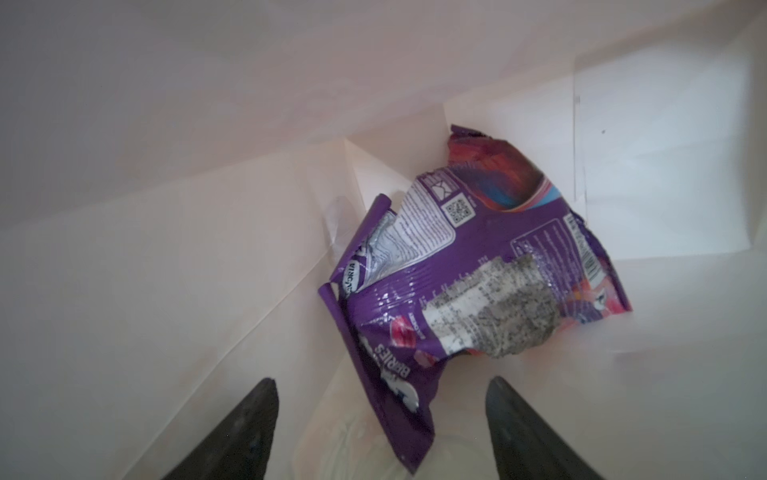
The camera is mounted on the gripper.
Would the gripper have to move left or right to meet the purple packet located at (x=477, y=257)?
right
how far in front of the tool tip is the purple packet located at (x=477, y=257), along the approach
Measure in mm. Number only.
90
